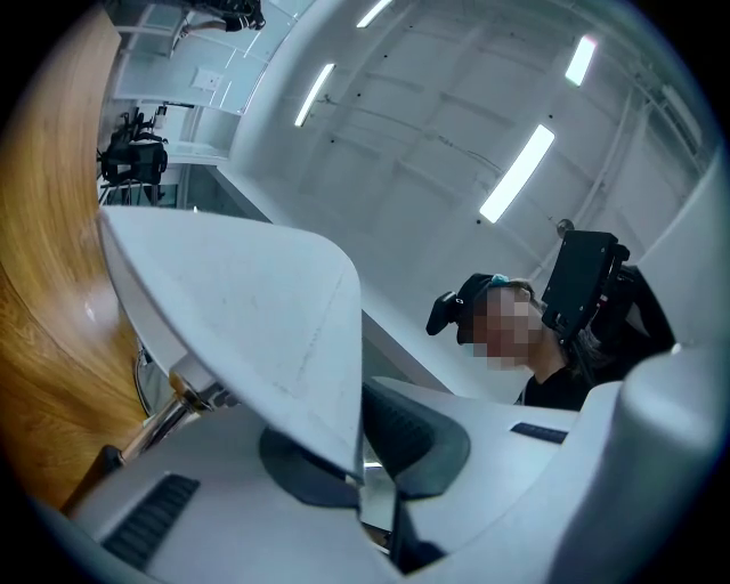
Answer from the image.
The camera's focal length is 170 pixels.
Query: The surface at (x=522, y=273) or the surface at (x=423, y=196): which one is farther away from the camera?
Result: That's the surface at (x=423, y=196).
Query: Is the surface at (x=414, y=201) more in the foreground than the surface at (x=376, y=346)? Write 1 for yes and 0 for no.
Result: 0
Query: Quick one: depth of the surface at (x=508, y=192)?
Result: Roughly 1.10 metres.
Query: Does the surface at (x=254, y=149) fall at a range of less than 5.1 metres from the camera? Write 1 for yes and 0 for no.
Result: 1
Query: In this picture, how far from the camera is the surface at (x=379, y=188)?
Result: That's 2.50 metres.
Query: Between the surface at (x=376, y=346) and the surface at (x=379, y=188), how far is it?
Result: Close to 2.36 metres.
